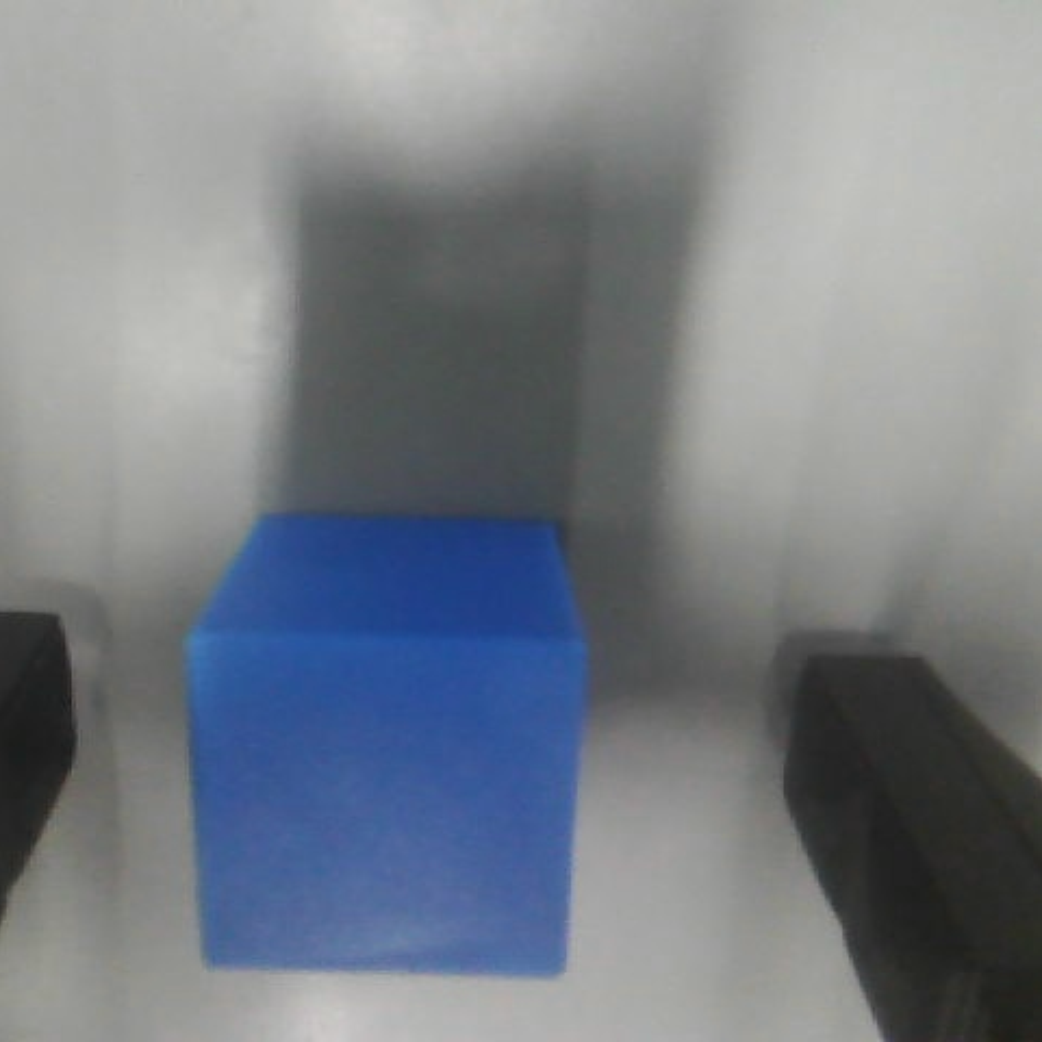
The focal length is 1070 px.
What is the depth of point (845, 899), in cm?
10.6
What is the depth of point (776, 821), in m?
0.140
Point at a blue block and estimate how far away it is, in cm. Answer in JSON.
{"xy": [389, 743], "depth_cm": 9.4}
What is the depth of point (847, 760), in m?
0.109
